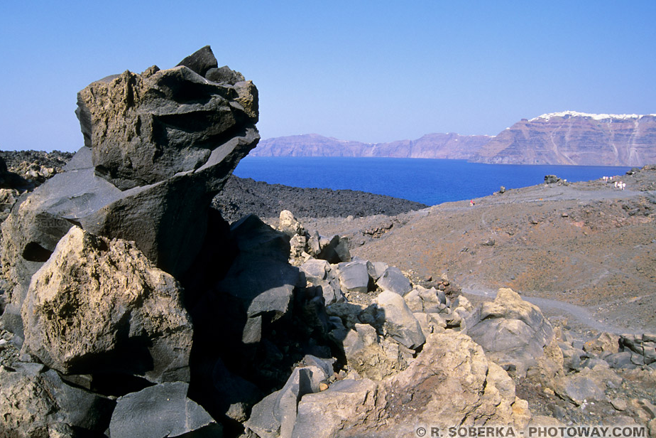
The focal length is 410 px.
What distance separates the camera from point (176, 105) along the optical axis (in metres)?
4.66

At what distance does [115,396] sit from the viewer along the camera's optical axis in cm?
416

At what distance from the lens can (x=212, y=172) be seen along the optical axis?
4.76 m

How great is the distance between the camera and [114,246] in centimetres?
417

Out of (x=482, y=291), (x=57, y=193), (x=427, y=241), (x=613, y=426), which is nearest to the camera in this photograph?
(x=57, y=193)

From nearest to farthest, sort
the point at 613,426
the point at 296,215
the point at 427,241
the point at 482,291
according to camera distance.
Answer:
1. the point at 613,426
2. the point at 482,291
3. the point at 427,241
4. the point at 296,215

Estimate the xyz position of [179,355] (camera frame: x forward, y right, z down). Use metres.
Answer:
(4.06, -1.47, 1.34)

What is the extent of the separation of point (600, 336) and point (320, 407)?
10.3 m

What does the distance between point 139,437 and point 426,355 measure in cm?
293

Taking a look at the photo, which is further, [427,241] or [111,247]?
[427,241]

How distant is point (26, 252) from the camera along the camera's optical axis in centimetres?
471

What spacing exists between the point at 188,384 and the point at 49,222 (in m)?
2.33

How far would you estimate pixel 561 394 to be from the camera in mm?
6435

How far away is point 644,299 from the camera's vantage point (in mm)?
14762

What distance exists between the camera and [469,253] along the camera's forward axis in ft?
67.2

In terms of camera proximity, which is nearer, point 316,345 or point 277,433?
point 277,433

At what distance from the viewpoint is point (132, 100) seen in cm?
445

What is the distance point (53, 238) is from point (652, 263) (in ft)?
66.4

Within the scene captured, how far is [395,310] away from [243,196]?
31.9 m

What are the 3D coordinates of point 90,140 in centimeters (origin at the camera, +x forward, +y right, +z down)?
(519, -299, -99)

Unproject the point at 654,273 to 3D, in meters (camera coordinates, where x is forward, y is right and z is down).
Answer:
(16.20, 12.81, 2.13)

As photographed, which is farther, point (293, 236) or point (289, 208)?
point (289, 208)

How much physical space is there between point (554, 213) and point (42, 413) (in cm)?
2393
